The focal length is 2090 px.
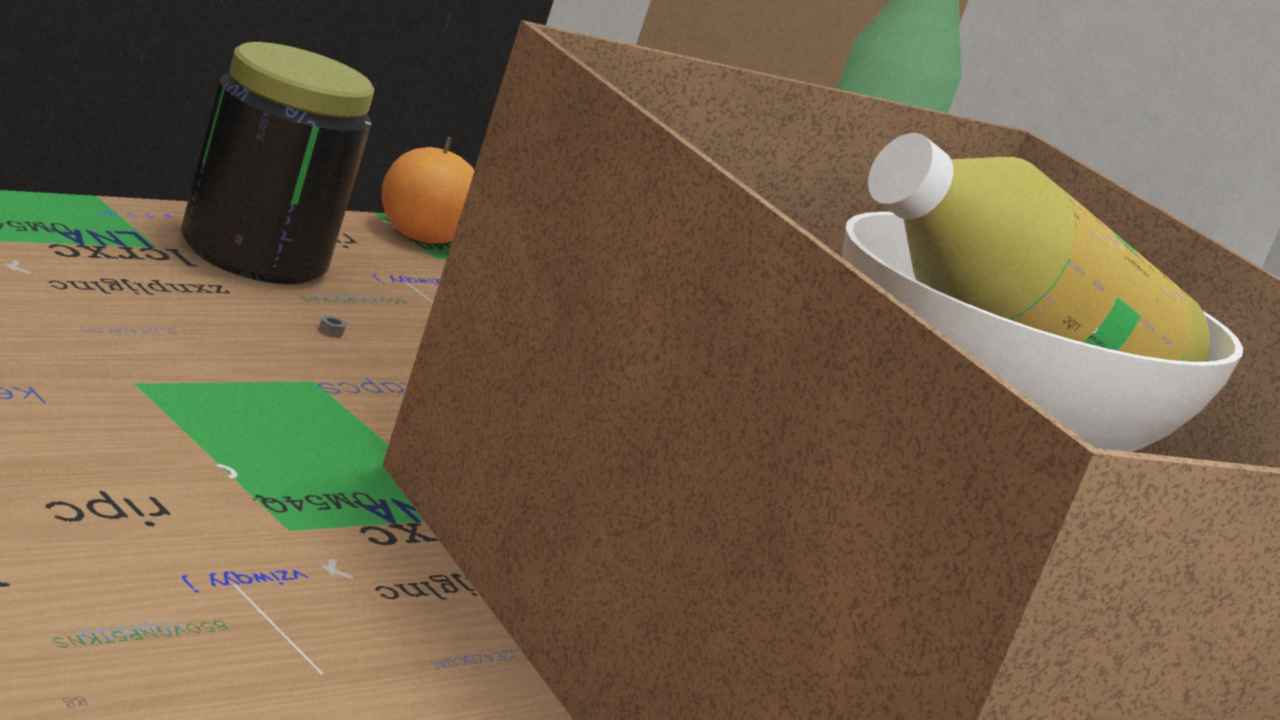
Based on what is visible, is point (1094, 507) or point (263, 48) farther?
point (263, 48)

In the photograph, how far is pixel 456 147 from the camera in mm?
1724

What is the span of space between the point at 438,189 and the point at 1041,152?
0.393 meters

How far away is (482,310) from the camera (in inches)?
35.79

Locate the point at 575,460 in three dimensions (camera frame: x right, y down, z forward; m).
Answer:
(-0.026, 0.040, 0.832)

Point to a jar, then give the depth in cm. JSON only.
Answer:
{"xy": [278, 164], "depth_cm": 111.9}

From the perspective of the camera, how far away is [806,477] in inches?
27.76

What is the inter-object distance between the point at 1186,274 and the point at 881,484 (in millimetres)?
349

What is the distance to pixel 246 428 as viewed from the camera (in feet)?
3.165

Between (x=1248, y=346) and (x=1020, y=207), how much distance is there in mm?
195

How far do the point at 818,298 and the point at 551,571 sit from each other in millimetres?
193

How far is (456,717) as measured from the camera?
78.6cm

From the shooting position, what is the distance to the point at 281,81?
3.634 ft

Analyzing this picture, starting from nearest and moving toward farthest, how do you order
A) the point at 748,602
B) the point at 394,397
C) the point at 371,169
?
the point at 748,602 < the point at 394,397 < the point at 371,169

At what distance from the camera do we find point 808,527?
70.1cm

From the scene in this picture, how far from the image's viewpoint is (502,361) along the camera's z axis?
89.0 cm

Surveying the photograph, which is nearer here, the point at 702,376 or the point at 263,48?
the point at 702,376

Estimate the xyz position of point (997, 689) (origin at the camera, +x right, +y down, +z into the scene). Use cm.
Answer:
(10.7, 9.8, 62.2)

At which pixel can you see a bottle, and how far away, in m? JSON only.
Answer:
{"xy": [1031, 253], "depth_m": 0.789}
